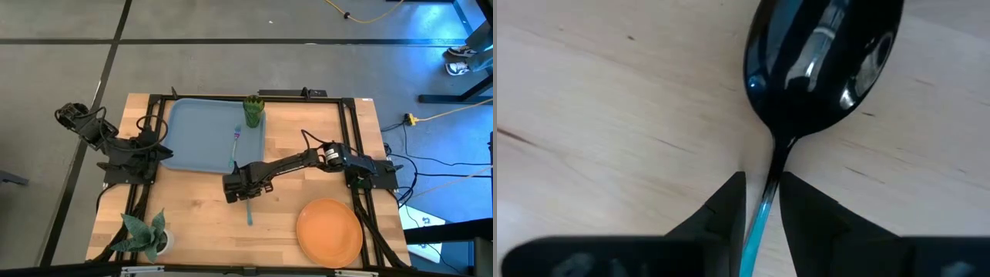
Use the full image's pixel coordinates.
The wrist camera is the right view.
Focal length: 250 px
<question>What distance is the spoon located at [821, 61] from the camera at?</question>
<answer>Around 7.4 centimetres.</answer>
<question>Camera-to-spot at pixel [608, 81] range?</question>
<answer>About 9.6 centimetres.</answer>
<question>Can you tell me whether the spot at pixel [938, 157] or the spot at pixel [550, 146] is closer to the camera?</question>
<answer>The spot at pixel [938, 157] is in front.</answer>
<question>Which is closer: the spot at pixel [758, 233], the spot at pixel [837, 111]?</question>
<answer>Looks like the spot at pixel [837, 111].</answer>
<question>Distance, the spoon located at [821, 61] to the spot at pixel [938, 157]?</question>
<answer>The distance is about 5.7 centimetres.</answer>
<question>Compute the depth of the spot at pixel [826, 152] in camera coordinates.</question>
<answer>Roughly 9.4 centimetres from the viewpoint.</answer>
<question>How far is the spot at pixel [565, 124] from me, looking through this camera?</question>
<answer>I'd say 10.7 centimetres.</answer>
